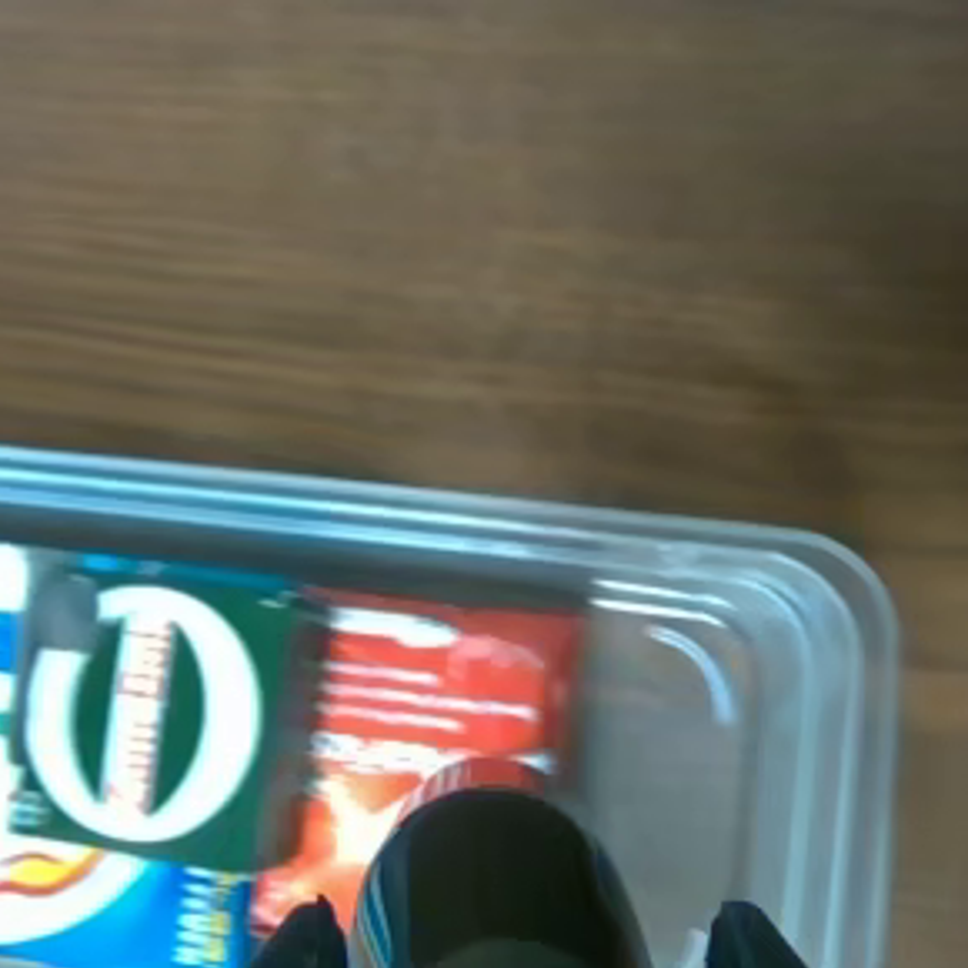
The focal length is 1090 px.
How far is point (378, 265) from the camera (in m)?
0.305
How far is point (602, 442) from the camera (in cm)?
29.6
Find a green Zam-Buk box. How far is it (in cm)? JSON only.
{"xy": [178, 649], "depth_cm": 23.7}
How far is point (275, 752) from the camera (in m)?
0.235
